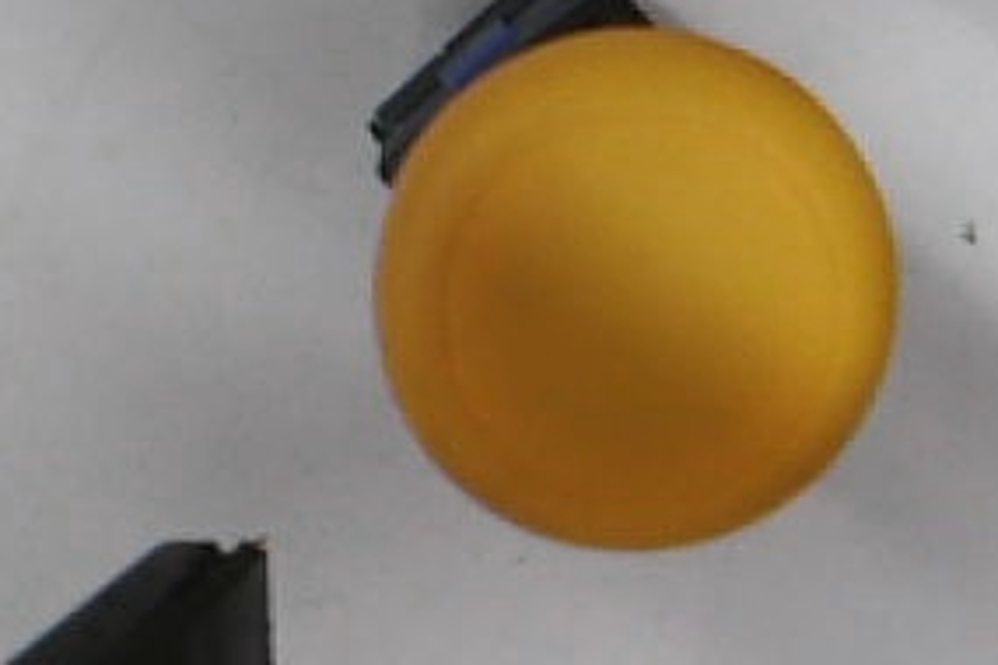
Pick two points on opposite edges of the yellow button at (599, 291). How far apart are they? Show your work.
True size ≈ 3.8 cm
Endpoints: (434, 457), (803, 89)
Size in pixels = √((803 − 434)² + (457 − 89)²) = 521 px
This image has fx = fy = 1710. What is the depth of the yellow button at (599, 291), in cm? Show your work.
Depth = focal length × true size / size in pixels = 1710 × 3.8 / 521 = 12.5 cm
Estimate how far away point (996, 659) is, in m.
0.217
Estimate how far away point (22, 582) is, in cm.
20.1
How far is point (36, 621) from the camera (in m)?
0.202
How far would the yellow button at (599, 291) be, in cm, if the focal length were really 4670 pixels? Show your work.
Depth = focal length × true size / size in pixels = 4670 × 3.8 / 521 = 34.1 cm
